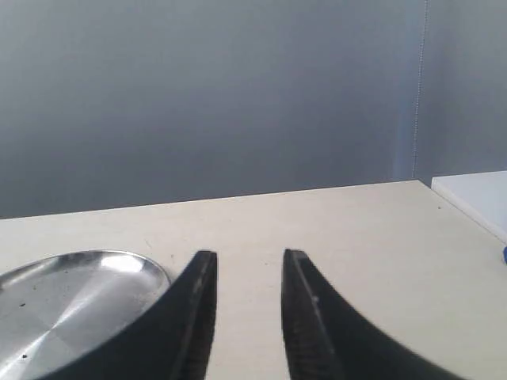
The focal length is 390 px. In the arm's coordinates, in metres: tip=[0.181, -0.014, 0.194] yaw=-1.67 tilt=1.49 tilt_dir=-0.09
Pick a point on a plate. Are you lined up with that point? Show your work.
Plate: pixel (63, 305)
Going straight down, the gripper lands: below the image
Error right in the image ≈ -0.232 m
Error up in the image ≈ 0.254 m
Image right, in the arm's axes = (cos(yaw), sin(yaw)) = (cos(-1.67), sin(-1.67)) = (-0.099, -0.995)
Image up, in the arm's axes = (-sin(yaw), cos(yaw)) = (0.995, -0.099)
Move = error right × image right + error up × image up = -0.232 × (-0.099, -0.995) + 0.254 × (0.995, -0.099) = (0.276, 0.206) m
Goal = tip + move = (0.181, -0.014) + (0.276, 0.206) = (0.457, 0.192) m
Length of the move = √(0.276² + 0.206²) = 0.344 m
Lined up (within 0.02 m)? 0.344 ≥ 0.02, so no
